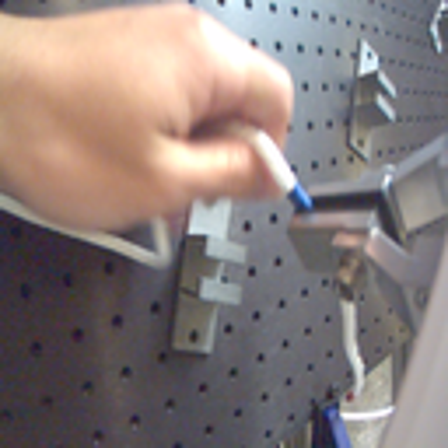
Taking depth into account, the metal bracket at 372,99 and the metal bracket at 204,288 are 22.1 centimeters apart.
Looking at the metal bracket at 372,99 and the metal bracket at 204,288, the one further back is the metal bracket at 372,99.
